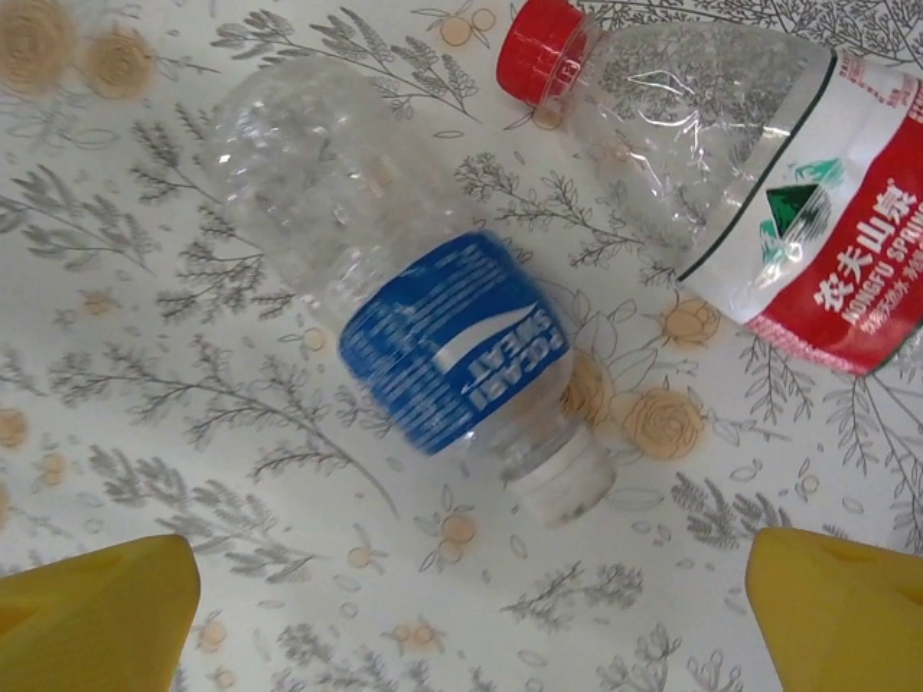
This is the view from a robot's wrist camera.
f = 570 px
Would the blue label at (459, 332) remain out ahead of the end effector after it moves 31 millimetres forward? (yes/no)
yes
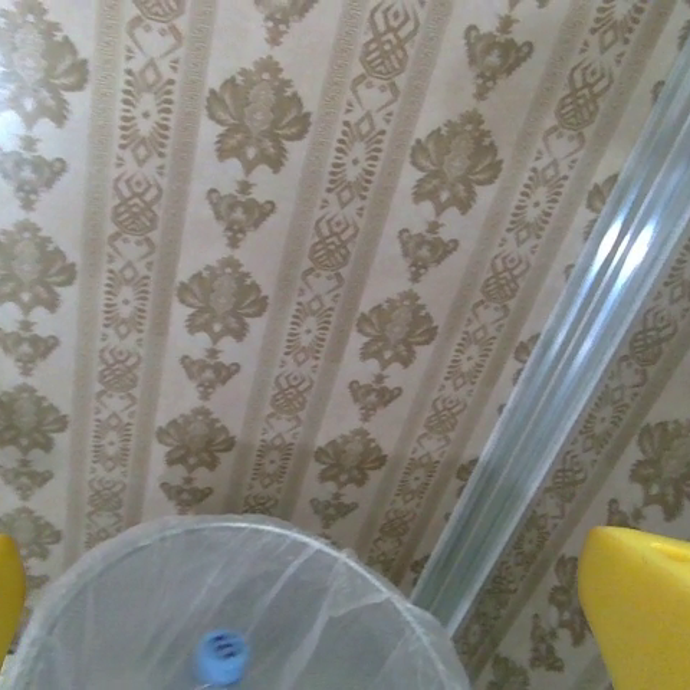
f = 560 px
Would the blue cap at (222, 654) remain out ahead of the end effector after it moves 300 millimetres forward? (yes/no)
no
